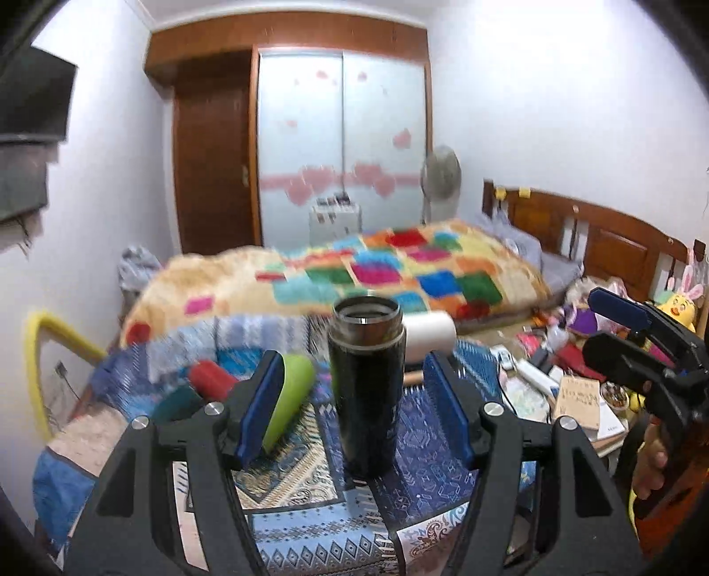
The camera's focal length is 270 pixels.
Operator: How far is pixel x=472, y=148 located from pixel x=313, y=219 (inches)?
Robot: 50.9 in
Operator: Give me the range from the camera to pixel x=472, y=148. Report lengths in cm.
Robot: 170.0 cm
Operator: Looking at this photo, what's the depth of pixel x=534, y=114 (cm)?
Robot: 107.9 cm
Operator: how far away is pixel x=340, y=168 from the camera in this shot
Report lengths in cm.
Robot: 209.2 cm
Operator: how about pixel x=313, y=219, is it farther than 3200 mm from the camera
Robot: nope
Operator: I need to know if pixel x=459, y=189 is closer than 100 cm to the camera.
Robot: nope
